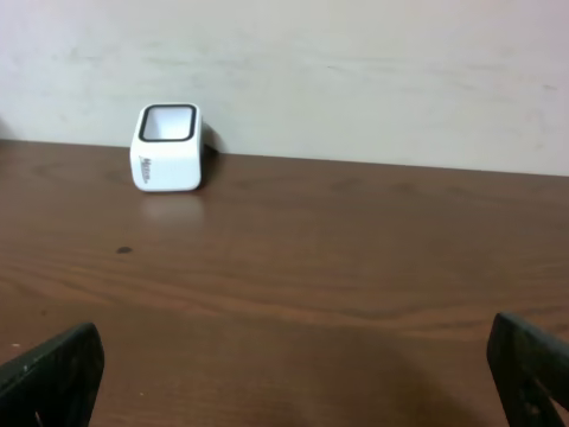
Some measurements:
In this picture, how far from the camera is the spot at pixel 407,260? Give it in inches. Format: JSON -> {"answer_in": 15.3}
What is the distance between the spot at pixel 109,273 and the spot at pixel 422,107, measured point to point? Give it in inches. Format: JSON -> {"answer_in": 18.0}
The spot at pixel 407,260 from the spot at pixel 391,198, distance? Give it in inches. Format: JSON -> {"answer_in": 5.2}
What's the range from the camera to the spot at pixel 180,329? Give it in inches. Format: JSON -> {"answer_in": 12.2}
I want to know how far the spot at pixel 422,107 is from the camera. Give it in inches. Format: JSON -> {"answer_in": 21.5}
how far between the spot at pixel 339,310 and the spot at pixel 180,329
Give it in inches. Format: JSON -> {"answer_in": 5.2}
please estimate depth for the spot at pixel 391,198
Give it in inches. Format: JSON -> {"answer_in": 19.7}
